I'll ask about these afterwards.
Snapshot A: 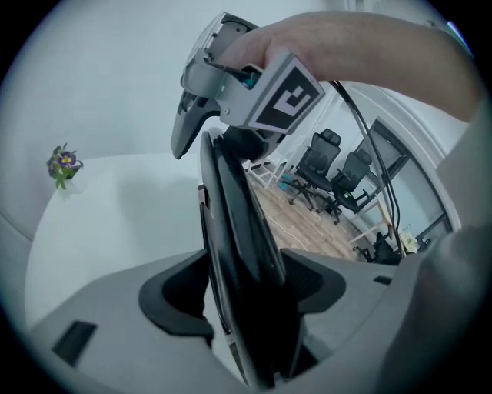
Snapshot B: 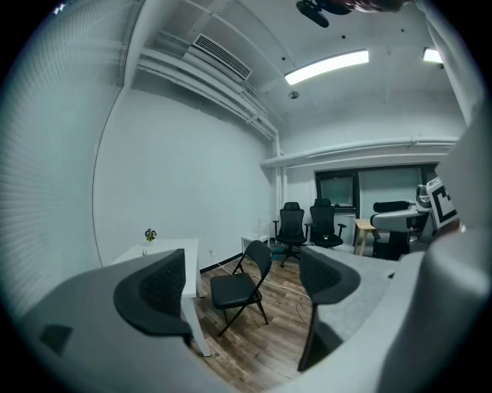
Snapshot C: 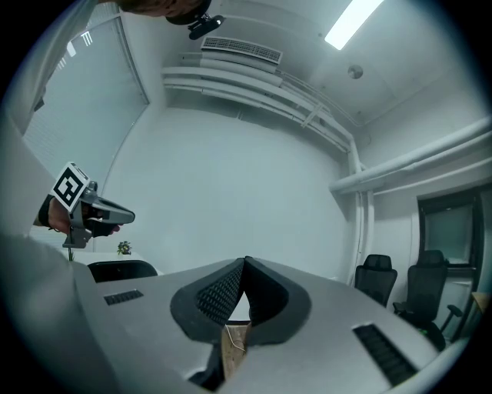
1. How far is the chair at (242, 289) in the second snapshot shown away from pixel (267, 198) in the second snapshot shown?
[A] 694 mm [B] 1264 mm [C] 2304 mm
C
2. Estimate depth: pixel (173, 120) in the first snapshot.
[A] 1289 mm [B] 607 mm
B
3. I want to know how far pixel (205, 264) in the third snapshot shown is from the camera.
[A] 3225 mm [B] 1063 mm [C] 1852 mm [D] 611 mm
B
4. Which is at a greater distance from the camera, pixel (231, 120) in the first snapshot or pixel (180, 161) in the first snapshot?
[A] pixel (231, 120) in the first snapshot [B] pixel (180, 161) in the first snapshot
B
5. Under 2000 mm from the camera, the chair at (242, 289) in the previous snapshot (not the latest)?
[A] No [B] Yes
B
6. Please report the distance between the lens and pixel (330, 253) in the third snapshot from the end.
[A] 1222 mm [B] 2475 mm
A
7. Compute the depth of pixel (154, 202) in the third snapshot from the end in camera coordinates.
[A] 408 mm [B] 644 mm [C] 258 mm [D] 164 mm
C
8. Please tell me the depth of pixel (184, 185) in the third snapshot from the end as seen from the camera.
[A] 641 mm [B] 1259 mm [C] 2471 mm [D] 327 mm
D
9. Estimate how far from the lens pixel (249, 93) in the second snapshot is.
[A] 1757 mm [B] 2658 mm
A
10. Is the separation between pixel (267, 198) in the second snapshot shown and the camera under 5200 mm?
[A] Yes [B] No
A
